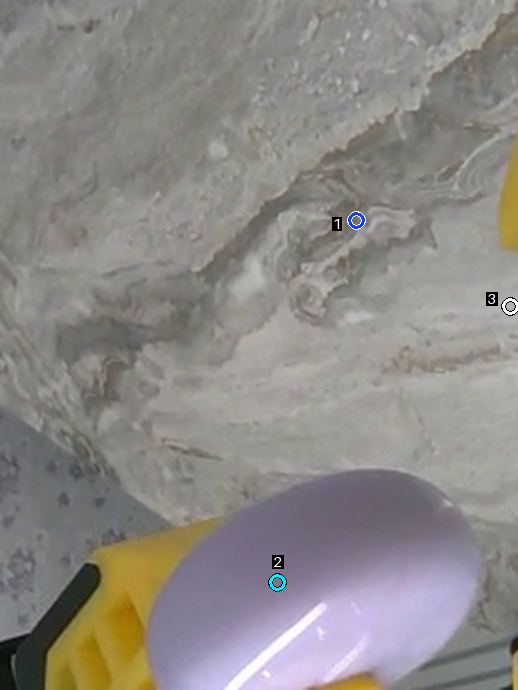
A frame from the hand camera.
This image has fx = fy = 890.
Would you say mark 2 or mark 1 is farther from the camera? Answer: mark 1
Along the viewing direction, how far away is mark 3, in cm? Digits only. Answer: 44.3
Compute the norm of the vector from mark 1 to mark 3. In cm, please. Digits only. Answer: 8.6
